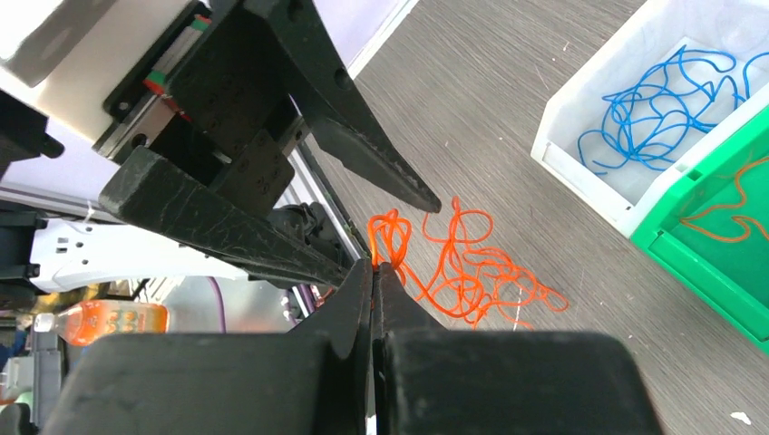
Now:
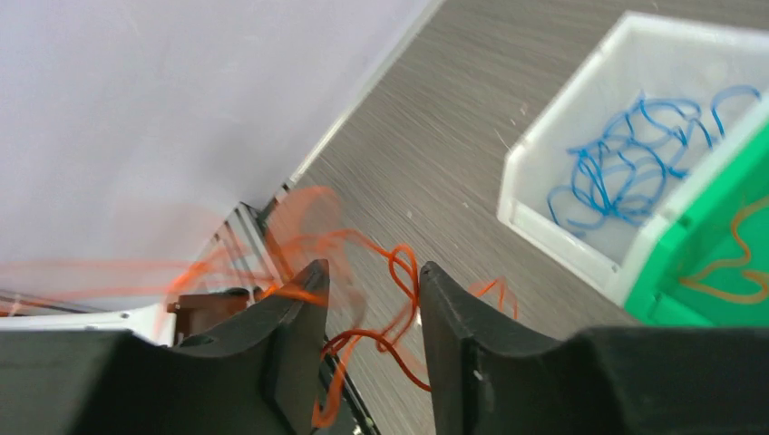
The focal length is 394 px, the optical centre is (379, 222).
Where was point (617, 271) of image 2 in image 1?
[629, 209]
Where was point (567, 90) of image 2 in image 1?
[612, 41]
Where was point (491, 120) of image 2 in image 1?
[533, 56]
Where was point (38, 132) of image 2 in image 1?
hidden
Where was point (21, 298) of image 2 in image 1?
[92, 204]
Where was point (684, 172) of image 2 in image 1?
[705, 123]
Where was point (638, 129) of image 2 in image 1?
[673, 81]
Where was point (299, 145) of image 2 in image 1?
hidden
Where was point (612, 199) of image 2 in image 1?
[636, 145]
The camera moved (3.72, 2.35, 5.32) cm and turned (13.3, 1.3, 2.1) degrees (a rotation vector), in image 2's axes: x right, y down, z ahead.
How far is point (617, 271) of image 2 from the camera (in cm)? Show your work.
Match in image 1: (629, 209)
Lens distortion: small
With the camera's turn undone = (629, 209) rotated by (-13.3, -1.3, -2.1) degrees = (622, 292)
Shift in y = 292 - 271 = 21 px
Pixels from centre = 292 - 222 = 70 px
Depth = (focal length · move down - pixels from centre · move ahead) / shift = (394 · 2.35 - 70 · 5.32) / 21 = (925.9 - 372.4) / 21 = 553.5 / 21 = 26.4 cm
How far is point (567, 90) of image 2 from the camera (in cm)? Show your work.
Match in image 1: (612, 41)
Lens distortion: small
With the camera's turn undone = (612, 41) rotated by (-13.3, -1.3, -2.1) degrees = (579, 137)
Shift in y = 137 - 90 = 47 px
Pixels from centre = 137 - 222 = -85 px
Depth = (focal length · move down - pixels from centre · move ahead) / shift = (394 · 2.35 - (-85) · 5.32) / 47 = (925.9 - (-452.2)) / 47 = 1378.1 / 47 = 29.3 cm
